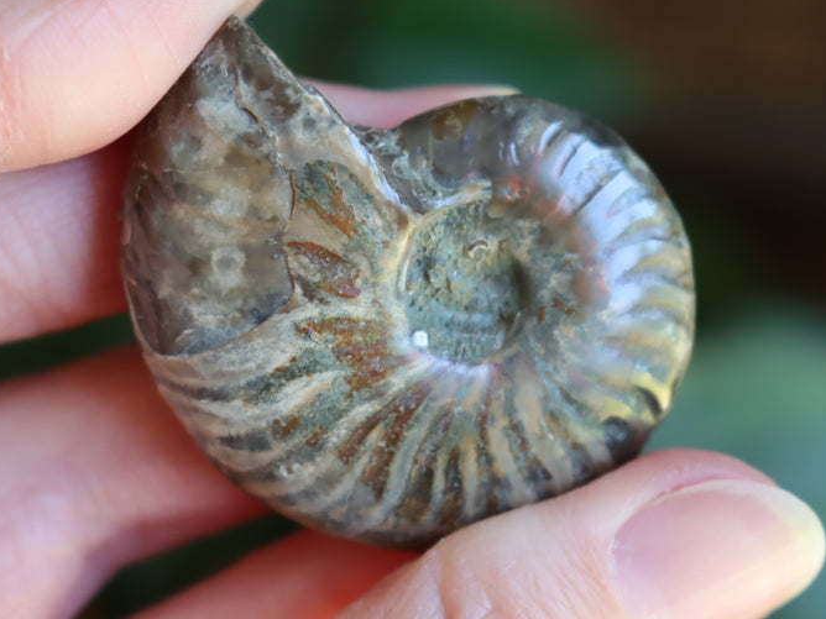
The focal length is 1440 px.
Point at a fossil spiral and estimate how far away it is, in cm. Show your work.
Location: (400, 295)
Endpoints: (123, 221), (681, 370)
Span in the image = √((681 − 123)² + (370 − 221)²) = 578 px
Real span ≈ 5.1 cm
Depth = focal length × real span ÷ span in the image = 1440 × 5.1 ÷ 578 = 12.7 cm
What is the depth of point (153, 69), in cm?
12.0
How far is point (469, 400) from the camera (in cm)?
12.8
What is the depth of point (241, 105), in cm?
12.2
